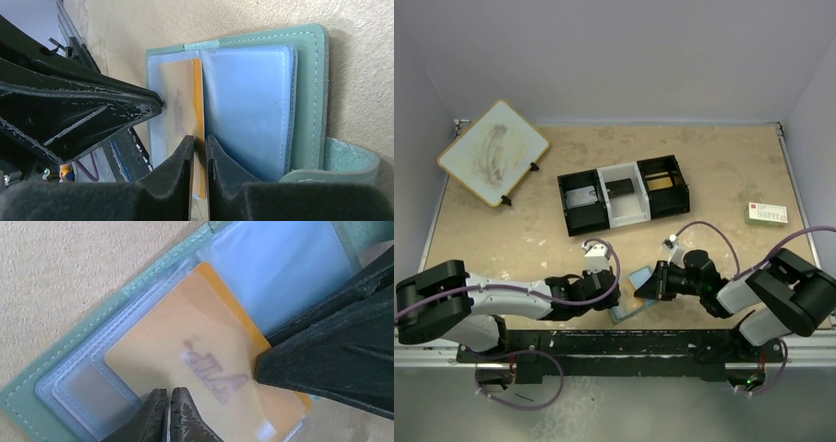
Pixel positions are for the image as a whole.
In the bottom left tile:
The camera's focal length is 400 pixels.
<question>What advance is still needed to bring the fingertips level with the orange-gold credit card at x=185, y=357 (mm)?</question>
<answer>18 millimeters.</answer>
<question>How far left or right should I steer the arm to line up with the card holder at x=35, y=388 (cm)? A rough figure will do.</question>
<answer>Left: 5 centimeters.</answer>
